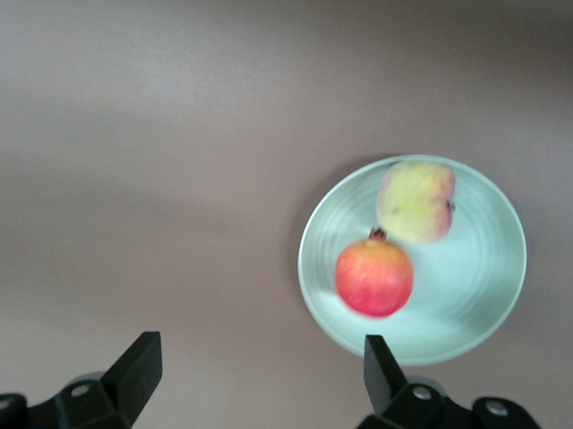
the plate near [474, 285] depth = 36.0 centimeters
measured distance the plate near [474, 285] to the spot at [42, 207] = 50.4 centimeters
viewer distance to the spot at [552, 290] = 35.8 centimeters
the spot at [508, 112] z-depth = 33.2 centimeters
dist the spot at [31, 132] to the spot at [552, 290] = 60.1 centimeters
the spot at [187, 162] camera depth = 38.2 centimeters
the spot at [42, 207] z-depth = 41.8 centimeters
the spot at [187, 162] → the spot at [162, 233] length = 9.1 centimeters
